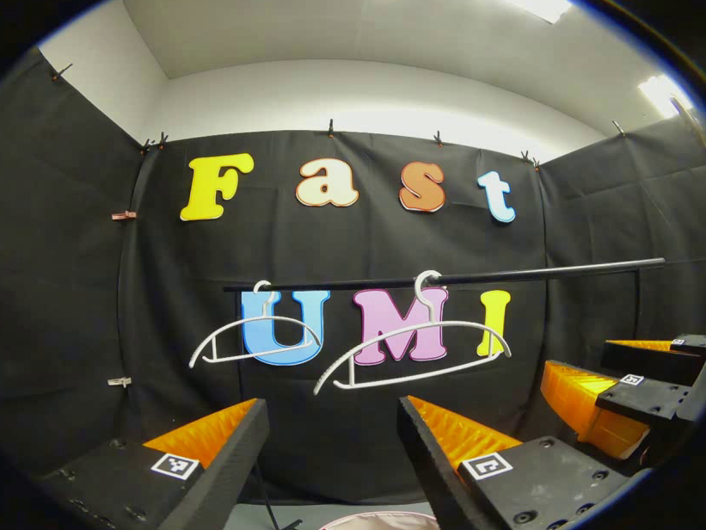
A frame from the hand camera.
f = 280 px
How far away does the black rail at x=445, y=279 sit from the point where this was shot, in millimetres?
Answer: about 425 mm
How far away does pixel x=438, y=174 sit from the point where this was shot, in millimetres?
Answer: about 1113 mm
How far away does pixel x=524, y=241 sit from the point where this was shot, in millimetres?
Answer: about 1097 mm
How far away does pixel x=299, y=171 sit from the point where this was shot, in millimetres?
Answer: about 1024 mm
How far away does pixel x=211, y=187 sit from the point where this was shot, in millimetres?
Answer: about 942 mm
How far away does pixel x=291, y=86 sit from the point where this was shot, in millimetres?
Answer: about 1150 mm
